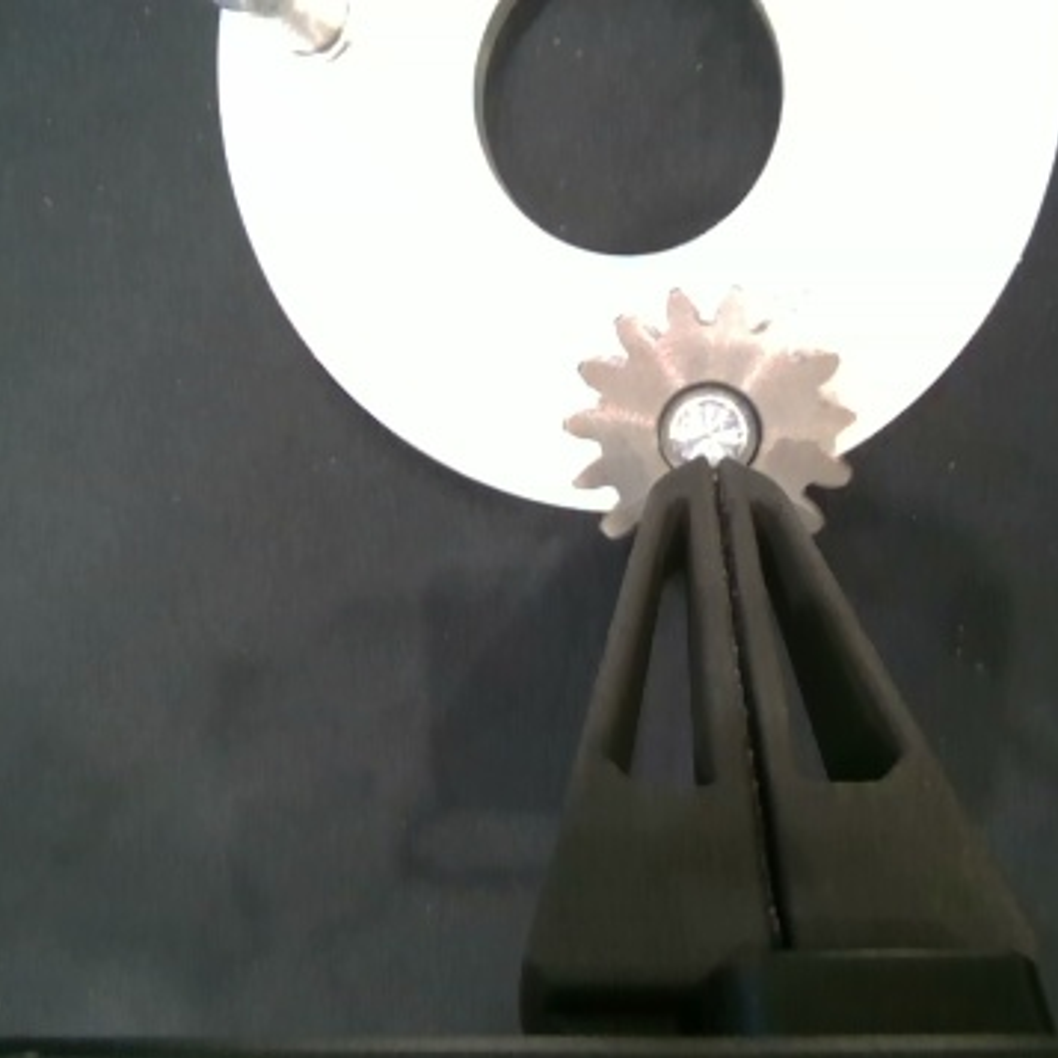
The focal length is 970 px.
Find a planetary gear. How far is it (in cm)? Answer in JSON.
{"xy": [709, 434], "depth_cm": 13.7}
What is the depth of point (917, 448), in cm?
16.8
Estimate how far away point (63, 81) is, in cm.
17.1
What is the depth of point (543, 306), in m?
0.16
